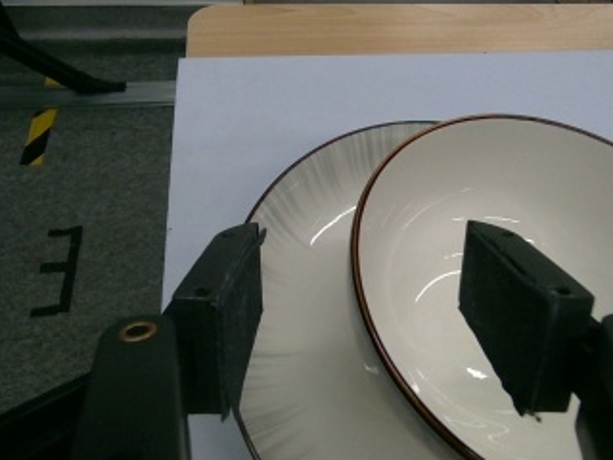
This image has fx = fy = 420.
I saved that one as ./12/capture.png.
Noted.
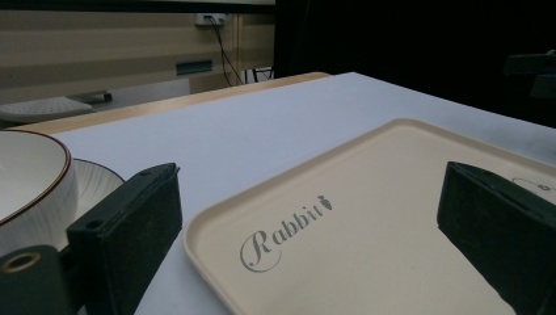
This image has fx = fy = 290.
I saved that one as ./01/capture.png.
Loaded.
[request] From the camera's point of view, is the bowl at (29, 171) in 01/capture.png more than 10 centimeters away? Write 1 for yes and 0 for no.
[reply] 1
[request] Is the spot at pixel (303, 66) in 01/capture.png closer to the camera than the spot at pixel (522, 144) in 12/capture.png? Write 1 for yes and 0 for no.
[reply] 0
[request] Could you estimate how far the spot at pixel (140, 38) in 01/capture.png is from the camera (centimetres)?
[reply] 120.8 centimeters
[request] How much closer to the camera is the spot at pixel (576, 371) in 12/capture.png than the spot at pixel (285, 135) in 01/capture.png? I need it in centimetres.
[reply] 30.1 centimeters
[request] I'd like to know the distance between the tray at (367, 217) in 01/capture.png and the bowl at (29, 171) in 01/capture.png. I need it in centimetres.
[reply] 24.4 centimeters
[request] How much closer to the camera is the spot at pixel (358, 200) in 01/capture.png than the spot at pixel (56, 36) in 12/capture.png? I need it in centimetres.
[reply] 95.2 centimeters
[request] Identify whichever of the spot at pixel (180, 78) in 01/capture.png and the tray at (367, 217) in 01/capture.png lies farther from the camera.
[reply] The spot at pixel (180, 78) in 01/capture.png
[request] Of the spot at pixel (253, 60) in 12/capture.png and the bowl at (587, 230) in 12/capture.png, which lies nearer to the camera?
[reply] The bowl at (587, 230) in 12/capture.png
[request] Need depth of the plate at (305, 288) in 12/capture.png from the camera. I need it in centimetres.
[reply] 17.3 centimeters
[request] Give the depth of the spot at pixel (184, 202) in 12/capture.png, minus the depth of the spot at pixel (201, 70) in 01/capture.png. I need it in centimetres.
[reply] -126.1 centimeters
